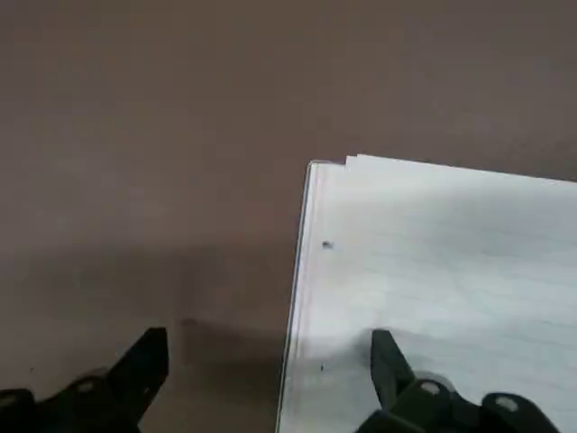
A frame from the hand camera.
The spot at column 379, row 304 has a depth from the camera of 14.6 cm.
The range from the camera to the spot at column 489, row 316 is 14.3 cm.
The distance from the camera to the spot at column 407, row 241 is 14.5 cm.
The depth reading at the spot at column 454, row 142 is 14.8 cm.
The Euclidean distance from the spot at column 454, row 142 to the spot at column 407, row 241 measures 4.7 cm.
